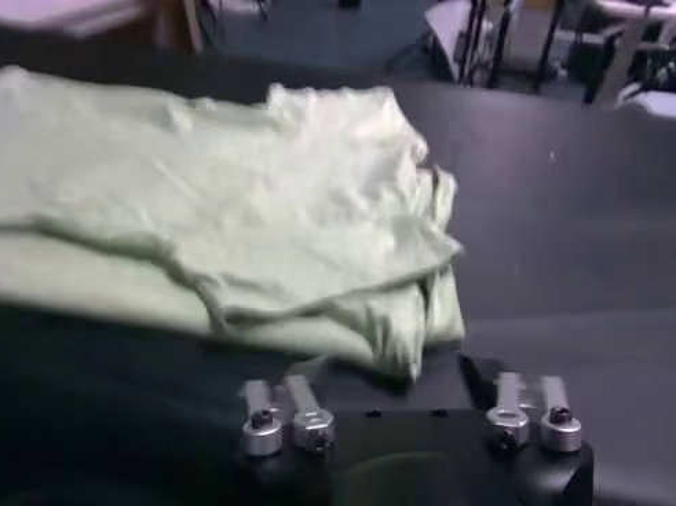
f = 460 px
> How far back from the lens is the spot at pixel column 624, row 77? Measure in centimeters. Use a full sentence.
In this image, the depth of the spot at pixel column 624, row 77 is roughly 142.8 centimeters.
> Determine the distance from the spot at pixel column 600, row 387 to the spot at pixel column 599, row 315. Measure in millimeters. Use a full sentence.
Measured point to point, the spot at pixel column 600, row 387 and the spot at pixel column 599, row 315 are 80 millimeters apart.
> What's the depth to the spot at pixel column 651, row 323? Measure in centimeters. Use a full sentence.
Looking through the camera, the spot at pixel column 651, row 323 is about 35.5 centimeters away.
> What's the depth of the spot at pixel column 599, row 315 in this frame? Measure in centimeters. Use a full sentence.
Relative to the camera, the spot at pixel column 599, row 315 sits at a depth of 36.3 centimeters.
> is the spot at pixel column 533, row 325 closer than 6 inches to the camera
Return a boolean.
False
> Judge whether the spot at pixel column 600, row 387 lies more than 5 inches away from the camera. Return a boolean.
True
